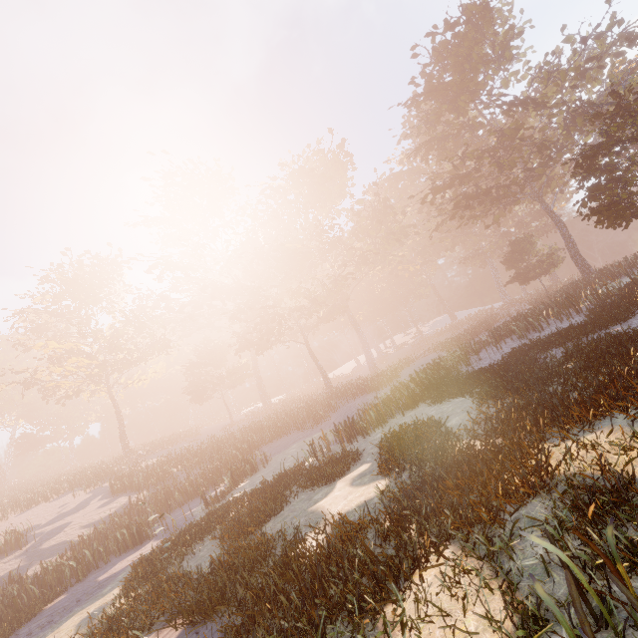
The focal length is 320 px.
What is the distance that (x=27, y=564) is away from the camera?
1886 centimetres

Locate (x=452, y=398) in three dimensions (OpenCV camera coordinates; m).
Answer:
(5.66, 3.37, 13.58)

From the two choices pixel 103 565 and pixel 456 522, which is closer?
pixel 456 522

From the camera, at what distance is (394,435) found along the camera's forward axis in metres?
11.5

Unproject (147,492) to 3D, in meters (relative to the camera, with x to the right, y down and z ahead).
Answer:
(-12.82, 12.97, 23.78)

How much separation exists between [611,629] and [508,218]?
57.8 meters

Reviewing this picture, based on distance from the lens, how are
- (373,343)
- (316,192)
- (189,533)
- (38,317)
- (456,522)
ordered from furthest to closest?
(373,343), (316,192), (38,317), (189,533), (456,522)

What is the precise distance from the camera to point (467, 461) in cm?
654

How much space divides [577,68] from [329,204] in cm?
3614

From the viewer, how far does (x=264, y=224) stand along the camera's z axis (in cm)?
4522

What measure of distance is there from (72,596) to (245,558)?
36.4ft

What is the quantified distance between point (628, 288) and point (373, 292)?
50.4 meters

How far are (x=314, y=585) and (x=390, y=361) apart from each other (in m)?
54.6

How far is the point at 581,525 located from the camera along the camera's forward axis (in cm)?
390

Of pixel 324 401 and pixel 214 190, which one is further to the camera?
pixel 214 190

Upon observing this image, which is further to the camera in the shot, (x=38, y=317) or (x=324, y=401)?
(x=38, y=317)

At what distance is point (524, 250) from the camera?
35.5m

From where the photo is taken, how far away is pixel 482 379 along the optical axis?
43.5 ft

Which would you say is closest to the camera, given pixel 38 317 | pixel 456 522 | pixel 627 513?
pixel 627 513

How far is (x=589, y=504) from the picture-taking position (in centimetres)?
421

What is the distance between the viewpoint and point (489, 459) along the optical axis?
243 inches

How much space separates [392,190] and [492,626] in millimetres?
61784

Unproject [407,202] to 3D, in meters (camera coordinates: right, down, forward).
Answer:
(14.36, -18.90, 51.91)
